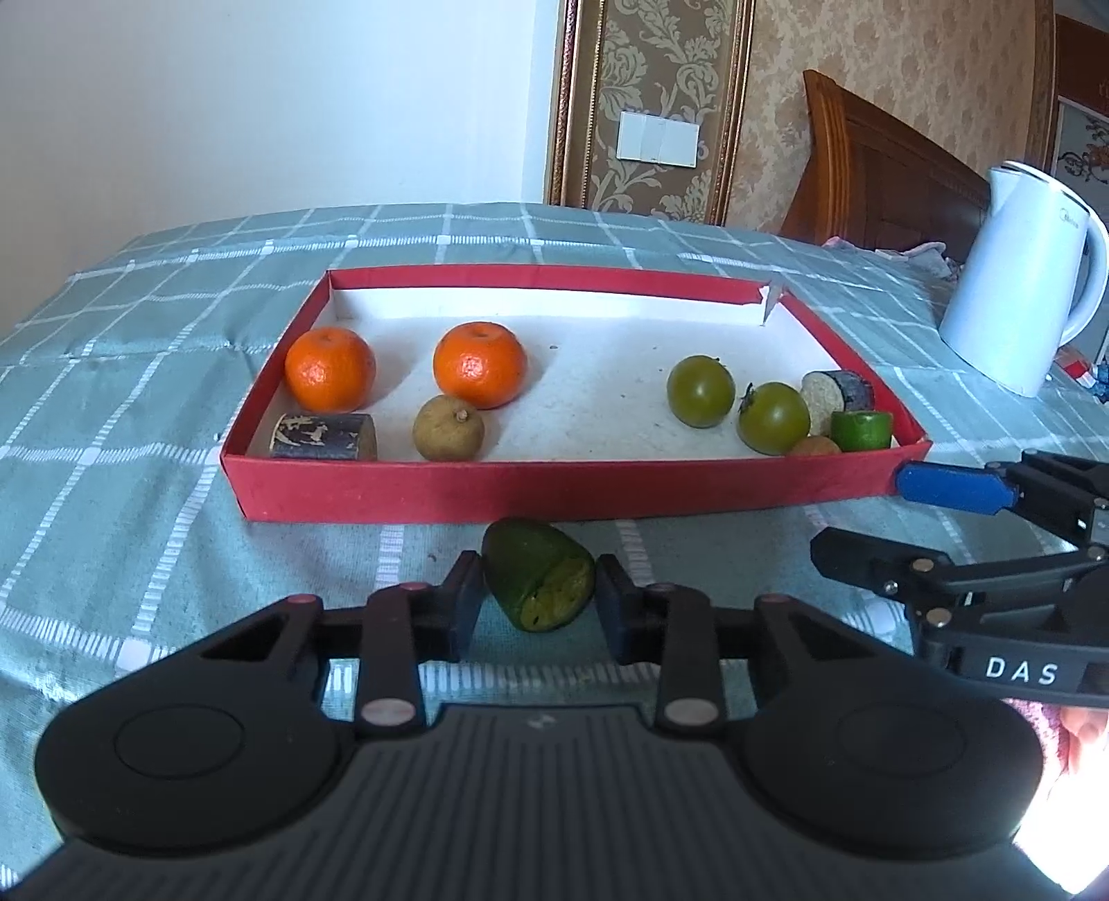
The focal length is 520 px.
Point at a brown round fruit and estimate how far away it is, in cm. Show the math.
Position in the image: (448, 430)
Edge pixels: (412, 428), (484, 428)
Apparent size = 484 − 412 = 72 px
Physical size ≈ 2.8 cm
Depth = focal length × physical size / apparent size = 520 × 2.8 / 72 = 20.2 cm
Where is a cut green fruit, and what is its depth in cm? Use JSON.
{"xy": [537, 570], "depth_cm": 14.0}
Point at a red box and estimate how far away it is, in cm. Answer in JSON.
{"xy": [590, 442], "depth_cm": 23.6}
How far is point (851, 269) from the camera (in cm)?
59.2
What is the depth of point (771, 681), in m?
0.074
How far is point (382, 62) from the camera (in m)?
0.639
